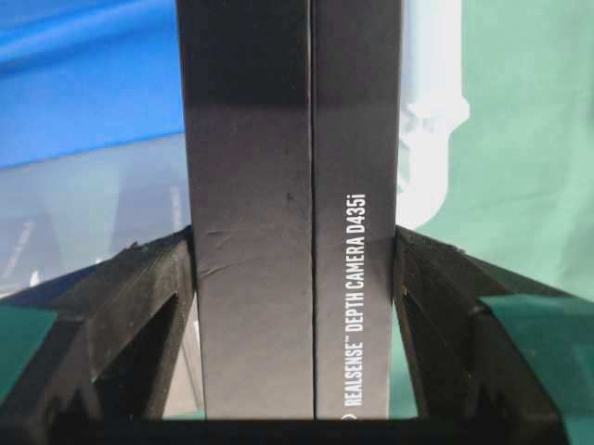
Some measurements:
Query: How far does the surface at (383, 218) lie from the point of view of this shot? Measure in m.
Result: 0.152 meters
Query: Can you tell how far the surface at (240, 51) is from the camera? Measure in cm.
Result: 13.9 centimeters
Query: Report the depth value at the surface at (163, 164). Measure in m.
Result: 0.423 meters
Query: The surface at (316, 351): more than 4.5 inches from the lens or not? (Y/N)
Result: Y
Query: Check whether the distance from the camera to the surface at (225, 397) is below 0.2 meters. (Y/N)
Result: Y
